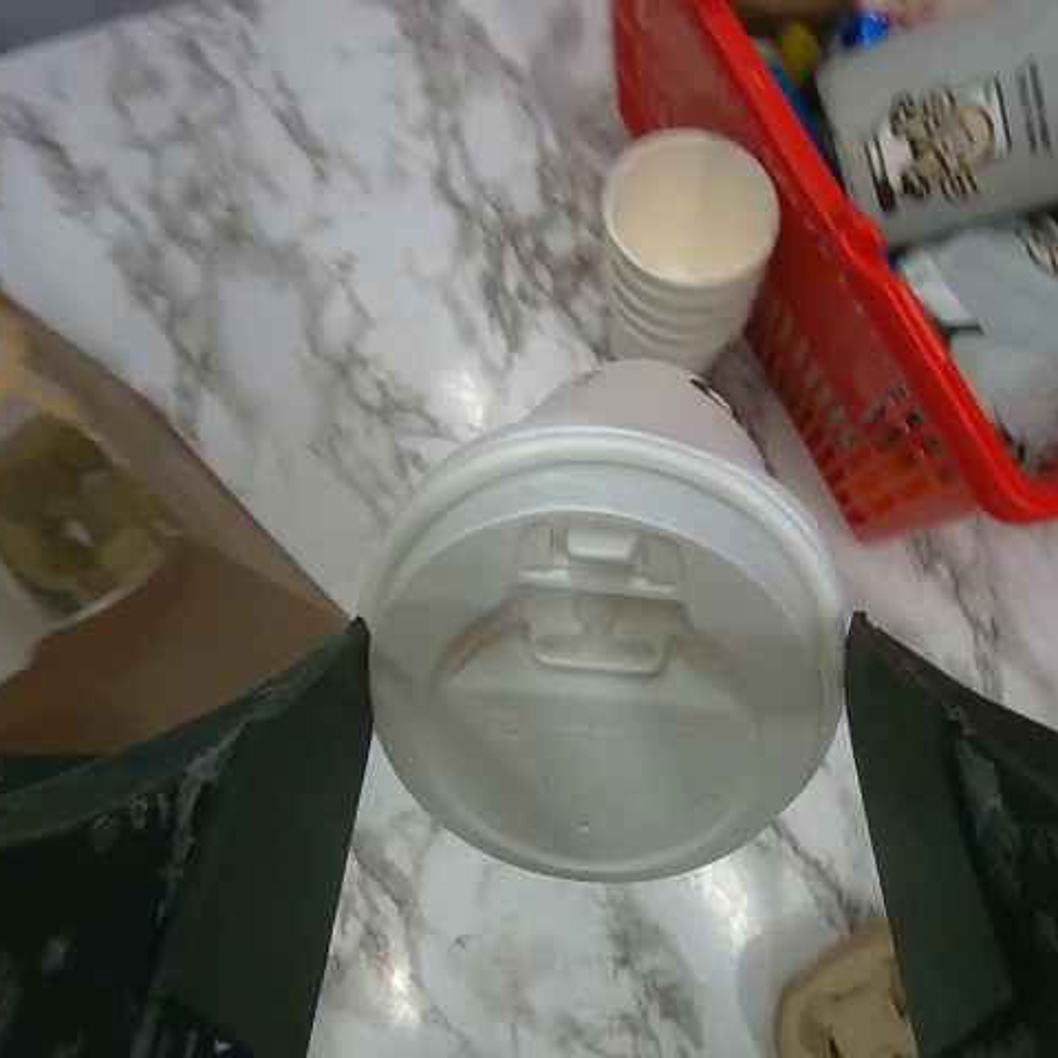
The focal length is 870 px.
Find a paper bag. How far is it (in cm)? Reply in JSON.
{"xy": [91, 490], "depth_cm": 53.9}
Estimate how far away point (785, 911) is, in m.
0.53
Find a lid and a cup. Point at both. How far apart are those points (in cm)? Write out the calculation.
Lid: pixel (605, 611), depth ≈ 13.8 cm
Cup: pixel (688, 197), depth ≈ 44.0 cm
Difference in the image plane ≈ 18.6 cm
Depth difference = 44.0 − 13.8 = 30.2 cm
Straight-line distance = √(difference in the image plane² + depth difference²) = √(18.6² + 30.2²) = 35.5 cm
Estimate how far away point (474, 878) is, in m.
0.52
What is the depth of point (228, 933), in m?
0.09
